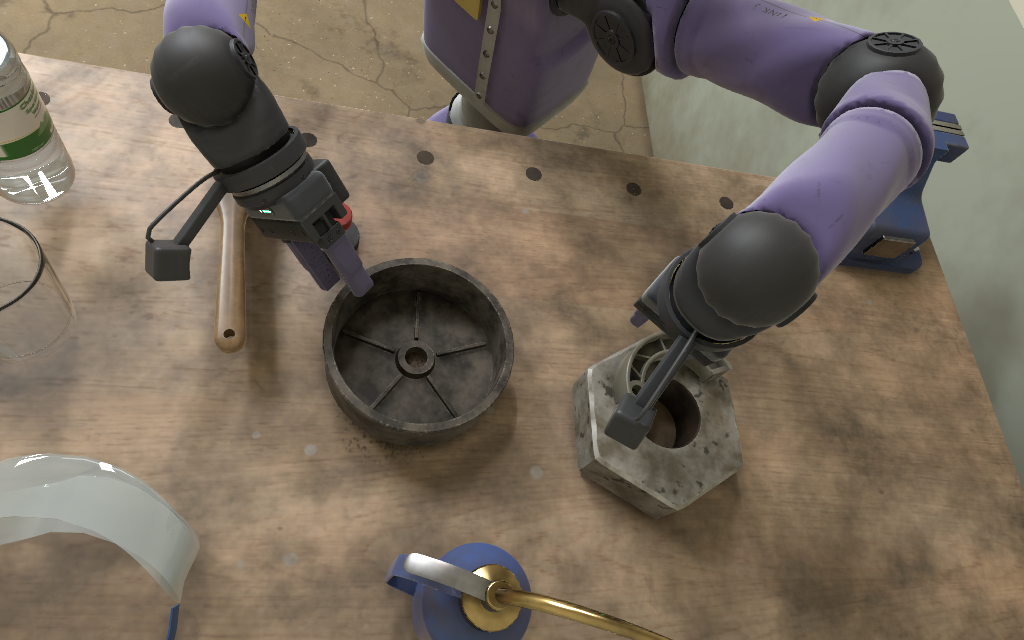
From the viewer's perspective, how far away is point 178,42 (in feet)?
1.340

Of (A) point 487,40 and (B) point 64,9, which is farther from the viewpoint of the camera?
(B) point 64,9

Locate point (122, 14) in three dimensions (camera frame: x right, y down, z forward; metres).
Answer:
(-1.050, -0.823, 1.756)

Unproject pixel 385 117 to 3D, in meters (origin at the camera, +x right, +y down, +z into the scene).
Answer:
(-0.136, -0.218, 0.702)

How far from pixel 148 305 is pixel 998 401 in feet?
3.419

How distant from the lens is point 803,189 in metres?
0.365

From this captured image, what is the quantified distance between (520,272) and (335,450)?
0.251 metres

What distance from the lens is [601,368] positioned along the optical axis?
58.2 centimetres

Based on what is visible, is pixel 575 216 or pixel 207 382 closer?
pixel 207 382

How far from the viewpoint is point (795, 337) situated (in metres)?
0.714

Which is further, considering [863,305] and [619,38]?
[863,305]

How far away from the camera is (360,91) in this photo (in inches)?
72.87

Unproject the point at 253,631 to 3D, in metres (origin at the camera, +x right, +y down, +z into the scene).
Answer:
(-0.185, 0.223, 0.466)

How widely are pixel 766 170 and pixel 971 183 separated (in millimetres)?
525

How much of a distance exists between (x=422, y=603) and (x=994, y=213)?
37.58 inches

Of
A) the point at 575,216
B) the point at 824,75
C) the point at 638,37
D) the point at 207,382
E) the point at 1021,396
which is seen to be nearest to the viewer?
the point at 824,75

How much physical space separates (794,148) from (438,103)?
100.8cm

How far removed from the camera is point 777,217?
1.129 ft

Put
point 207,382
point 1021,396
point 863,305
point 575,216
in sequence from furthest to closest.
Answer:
point 1021,396 → point 863,305 → point 575,216 → point 207,382

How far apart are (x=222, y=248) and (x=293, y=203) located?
0.124 meters

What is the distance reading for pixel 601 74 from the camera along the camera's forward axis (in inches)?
84.46

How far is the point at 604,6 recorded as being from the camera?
1.948 feet

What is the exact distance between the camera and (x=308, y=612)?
0.480 metres
